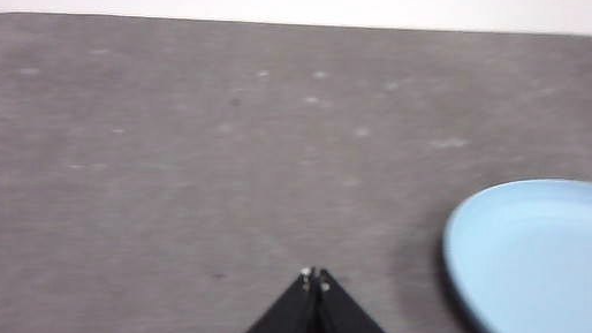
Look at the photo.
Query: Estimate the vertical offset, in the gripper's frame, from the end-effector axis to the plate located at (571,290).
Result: The gripper should go 9.8 centimetres down.
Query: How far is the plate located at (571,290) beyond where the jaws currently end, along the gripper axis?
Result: Around 15.4 centimetres to go.
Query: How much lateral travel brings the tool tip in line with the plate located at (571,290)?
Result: Looks like 15.2 centimetres right.
